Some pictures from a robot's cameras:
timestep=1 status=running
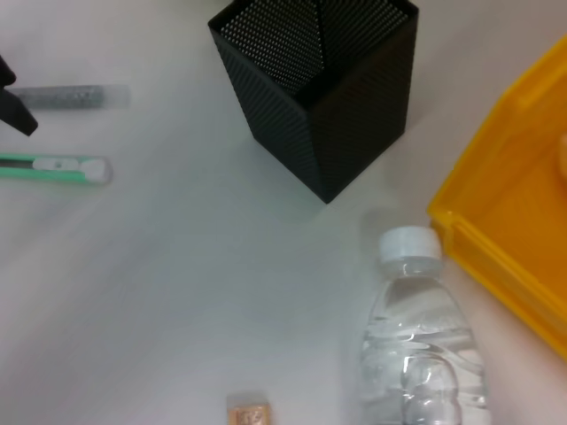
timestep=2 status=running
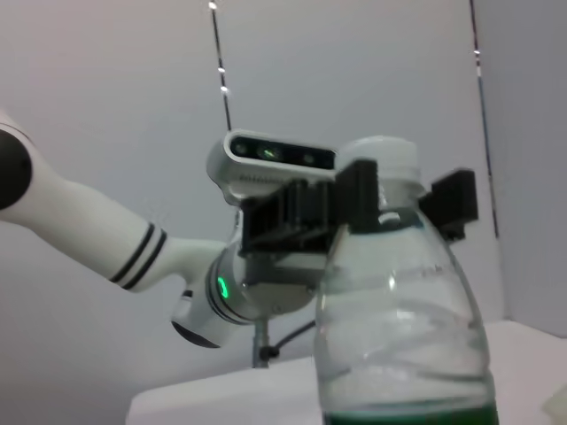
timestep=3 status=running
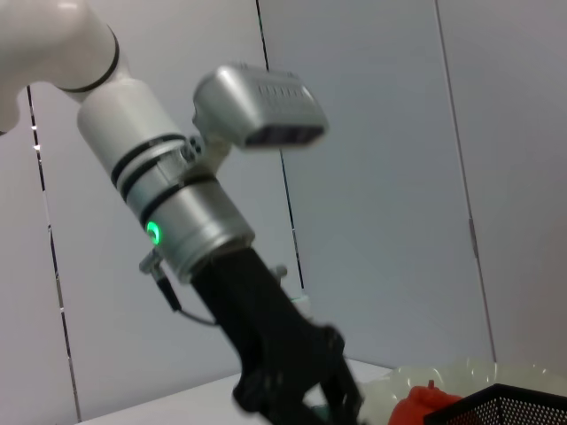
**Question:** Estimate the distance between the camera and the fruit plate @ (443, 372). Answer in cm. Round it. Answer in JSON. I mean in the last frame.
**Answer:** {"value_cm": 61}

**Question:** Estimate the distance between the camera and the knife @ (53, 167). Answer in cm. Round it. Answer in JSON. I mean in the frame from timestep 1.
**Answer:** {"value_cm": 36}

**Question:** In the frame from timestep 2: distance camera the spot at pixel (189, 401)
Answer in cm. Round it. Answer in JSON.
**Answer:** {"value_cm": 72}

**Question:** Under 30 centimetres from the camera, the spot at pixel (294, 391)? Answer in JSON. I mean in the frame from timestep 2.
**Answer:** {"value": false}

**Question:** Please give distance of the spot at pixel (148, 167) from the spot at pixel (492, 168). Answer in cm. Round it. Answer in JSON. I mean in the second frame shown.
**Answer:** {"value_cm": 54}

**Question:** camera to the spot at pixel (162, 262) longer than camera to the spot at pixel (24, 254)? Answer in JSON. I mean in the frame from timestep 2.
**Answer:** {"value": false}

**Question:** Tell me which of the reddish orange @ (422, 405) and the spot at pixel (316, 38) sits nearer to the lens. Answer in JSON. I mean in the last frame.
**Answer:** {"value": "reddish orange @ (422, 405)"}

